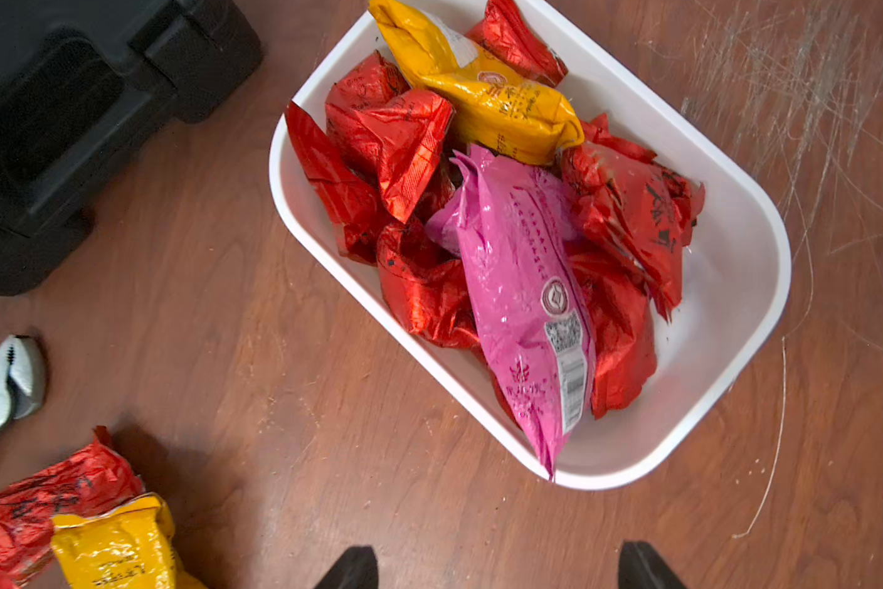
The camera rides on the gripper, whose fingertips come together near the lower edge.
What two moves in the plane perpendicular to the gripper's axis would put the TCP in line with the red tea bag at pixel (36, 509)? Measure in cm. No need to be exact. It's 28 centimetres to the left and 12 centimetres down.
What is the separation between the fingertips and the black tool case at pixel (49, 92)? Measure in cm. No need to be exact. The gap is 34 centimetres.
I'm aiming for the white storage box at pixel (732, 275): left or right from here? Right, I think.
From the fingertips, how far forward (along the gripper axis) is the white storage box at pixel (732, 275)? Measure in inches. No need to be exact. 6 inches in the pointing direction.
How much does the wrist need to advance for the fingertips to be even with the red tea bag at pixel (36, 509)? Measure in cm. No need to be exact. About 12 centimetres along the axis.
